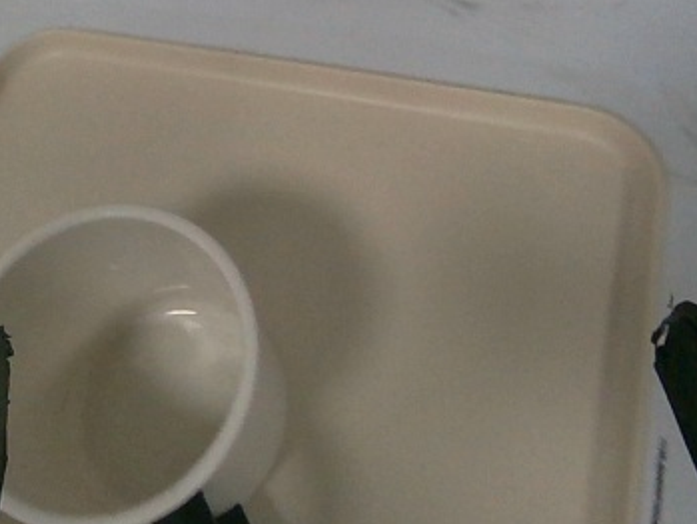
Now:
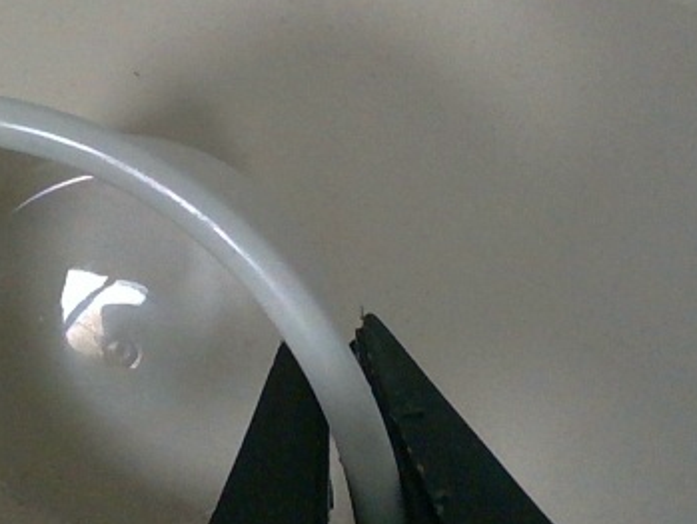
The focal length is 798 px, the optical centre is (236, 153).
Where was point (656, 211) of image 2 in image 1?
[495, 243]
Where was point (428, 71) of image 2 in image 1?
[344, 192]
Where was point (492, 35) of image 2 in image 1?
[378, 164]
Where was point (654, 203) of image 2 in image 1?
[493, 239]
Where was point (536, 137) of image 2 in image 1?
[414, 216]
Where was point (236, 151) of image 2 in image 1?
[241, 259]
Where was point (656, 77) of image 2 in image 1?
[480, 167]
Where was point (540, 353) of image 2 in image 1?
[440, 340]
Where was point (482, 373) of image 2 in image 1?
[407, 358]
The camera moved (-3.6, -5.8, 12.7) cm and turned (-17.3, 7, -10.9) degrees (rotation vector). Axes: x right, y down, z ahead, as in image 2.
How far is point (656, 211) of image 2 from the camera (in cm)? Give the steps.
Match in image 1: (495, 243)
Lens distortion: small
Corrected for the turn = (495, 243) rotated by (17.3, -7, 10.9) degrees = (393, 39)
Shift in x = 393 − 656 = -263 px
Pixels from centre = 393 − 236 = 157 px
Depth = (focal length × move right − pixels from centre × move ahead) ÷ shift = (798 × (-3.6) − 157 × 12.7) ÷ (-263) = (-2872.8 − 1993.9) ÷ (-263) = -4866.7 ÷ (-263) = 18.5 cm
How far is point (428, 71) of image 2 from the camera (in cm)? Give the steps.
Match in image 1: (344, 192)
Lens distortion: small
Corrected for the turn = (344, 192) rotated by (17.3, -7, 10.9) degrees = (261, -40)
Shift in x = 261 − 428 = -167 px
Pixels from centre = 261 − 236 = 25 px
Depth = (focal length × move right − pixels from centre × move ahead) ÷ shift = (798 × (-3.6) − 25 × 12.7) ÷ (-167) = (-2872.8 − 317.5) ÷ (-167) = -3190.3 ÷ (-167) = 19.1 cm
